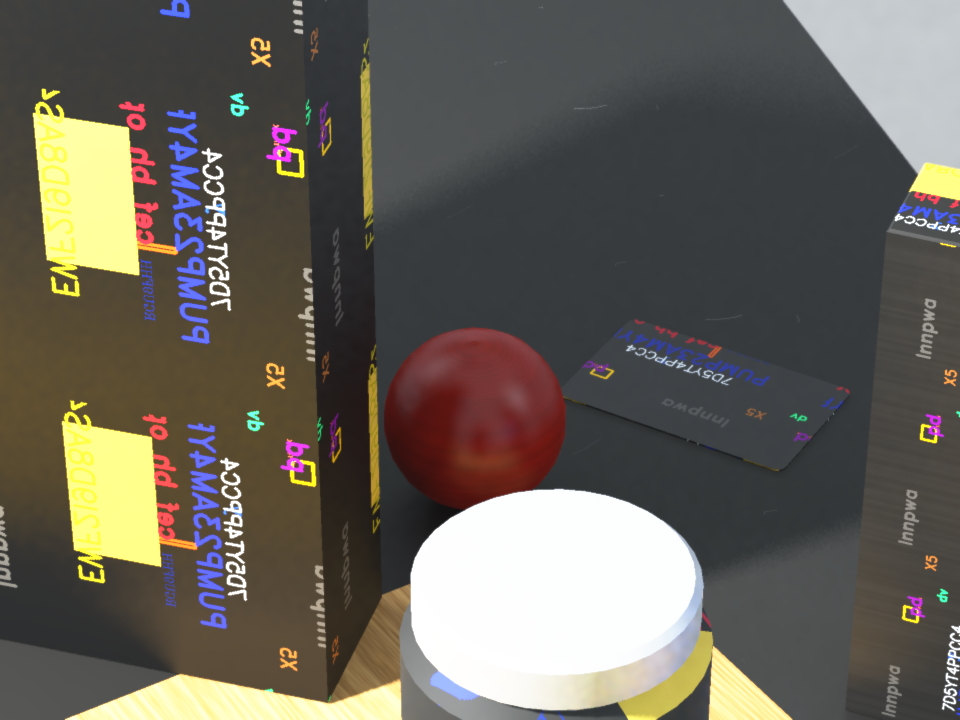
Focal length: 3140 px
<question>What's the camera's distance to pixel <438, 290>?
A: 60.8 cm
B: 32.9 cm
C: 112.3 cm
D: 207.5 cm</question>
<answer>C: 112.3 cm</answer>
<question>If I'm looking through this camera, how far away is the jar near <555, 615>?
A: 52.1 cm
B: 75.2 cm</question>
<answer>B: 75.2 cm</answer>
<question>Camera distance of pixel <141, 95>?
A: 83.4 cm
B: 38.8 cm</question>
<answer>A: 83.4 cm</answer>
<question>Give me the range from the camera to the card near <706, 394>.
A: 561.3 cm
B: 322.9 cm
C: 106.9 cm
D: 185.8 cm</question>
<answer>C: 106.9 cm</answer>
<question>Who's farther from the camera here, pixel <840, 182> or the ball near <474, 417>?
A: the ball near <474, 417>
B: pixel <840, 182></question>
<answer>B: pixel <840, 182></answer>
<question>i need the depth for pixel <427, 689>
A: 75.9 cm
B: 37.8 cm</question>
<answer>A: 75.9 cm</answer>
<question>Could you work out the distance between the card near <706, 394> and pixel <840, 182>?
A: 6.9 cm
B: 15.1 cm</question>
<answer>B: 15.1 cm</answer>
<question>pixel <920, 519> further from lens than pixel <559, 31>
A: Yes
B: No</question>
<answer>B: No</answer>
